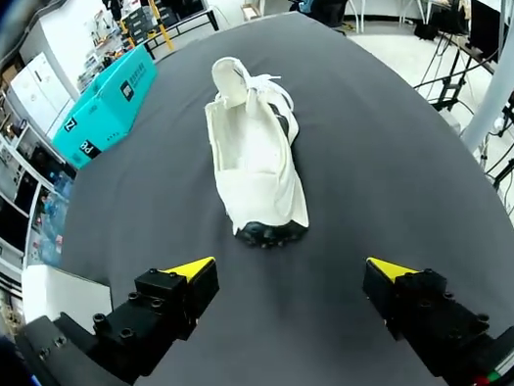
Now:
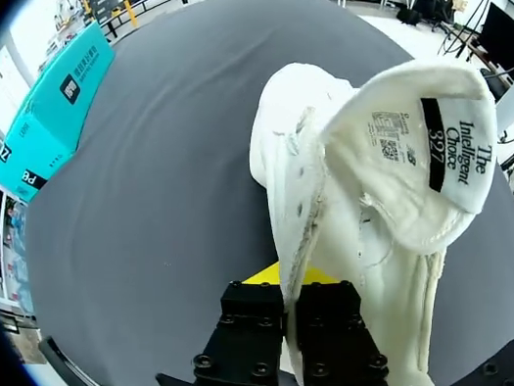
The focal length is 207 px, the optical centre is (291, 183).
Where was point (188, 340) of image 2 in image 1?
[178, 222]
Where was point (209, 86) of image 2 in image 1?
hidden
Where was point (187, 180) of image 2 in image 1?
[203, 137]
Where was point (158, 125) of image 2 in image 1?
[190, 113]
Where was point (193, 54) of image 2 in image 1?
hidden
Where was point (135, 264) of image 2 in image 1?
[162, 182]
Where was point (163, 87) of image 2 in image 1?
[195, 92]
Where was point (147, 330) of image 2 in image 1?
[155, 221]
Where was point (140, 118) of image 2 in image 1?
[179, 109]
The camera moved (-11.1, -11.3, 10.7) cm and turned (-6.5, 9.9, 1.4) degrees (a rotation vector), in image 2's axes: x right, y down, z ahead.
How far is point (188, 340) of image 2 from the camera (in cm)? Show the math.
Match in image 1: (178, 222)
Lens distortion: too large to triangulate
Depth ≈ 13.2 cm
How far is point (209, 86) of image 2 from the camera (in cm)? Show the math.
Match in image 1: hidden, so can't triangulate
Depth ≈ 25.5 cm
